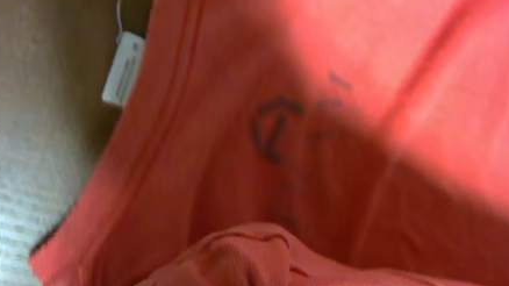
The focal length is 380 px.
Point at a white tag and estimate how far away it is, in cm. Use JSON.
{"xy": [130, 48], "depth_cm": 17.2}
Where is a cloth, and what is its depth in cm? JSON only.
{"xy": [384, 112], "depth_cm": 24.7}
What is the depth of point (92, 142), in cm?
17.5
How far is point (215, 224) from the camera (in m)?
0.21
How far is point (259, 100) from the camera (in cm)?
21.1
